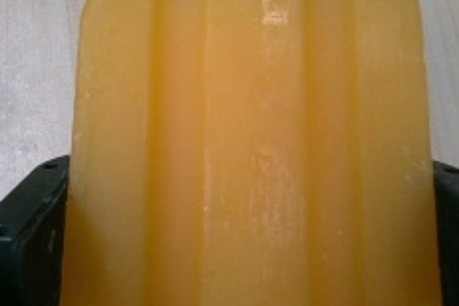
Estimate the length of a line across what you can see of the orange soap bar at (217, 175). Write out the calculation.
True size ≈ 6.5 cm
Endpoints: (70, 175), (432, 175)
Size in the image = 432 − 70 = 362 px
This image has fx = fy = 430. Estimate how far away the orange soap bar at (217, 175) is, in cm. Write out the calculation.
Distance from the camera = focal length × true size / size in the image = 430 × 6.5 / 362 = 7.7 cm
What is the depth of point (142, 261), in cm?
7.4
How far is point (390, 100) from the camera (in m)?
0.079
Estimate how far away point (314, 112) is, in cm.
7.8
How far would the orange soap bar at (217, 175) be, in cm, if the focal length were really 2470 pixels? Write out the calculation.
Distance from the camera = focal length × true size / size in the image = 2470 × 6.5 / 362 = 44.4 cm
